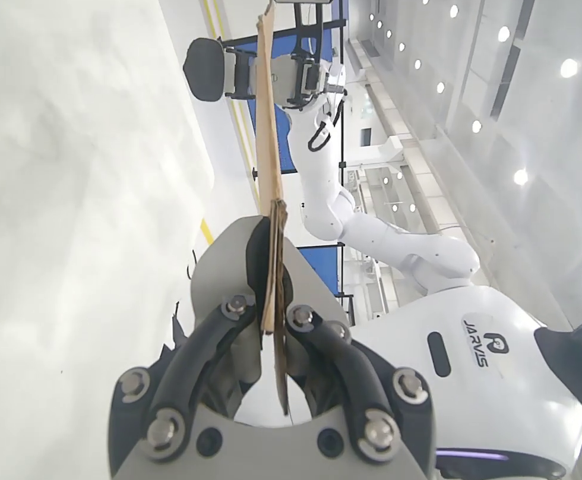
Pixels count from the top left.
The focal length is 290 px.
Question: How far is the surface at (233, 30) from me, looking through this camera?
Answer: 2.63 meters

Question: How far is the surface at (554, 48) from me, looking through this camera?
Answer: 3.38 meters

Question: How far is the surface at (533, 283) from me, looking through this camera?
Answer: 4.05 meters

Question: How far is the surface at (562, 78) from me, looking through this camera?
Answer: 3.38 meters

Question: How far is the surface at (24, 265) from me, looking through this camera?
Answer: 0.24 meters

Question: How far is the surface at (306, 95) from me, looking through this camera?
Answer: 0.34 meters

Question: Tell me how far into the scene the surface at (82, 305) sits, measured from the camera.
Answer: 0.30 meters

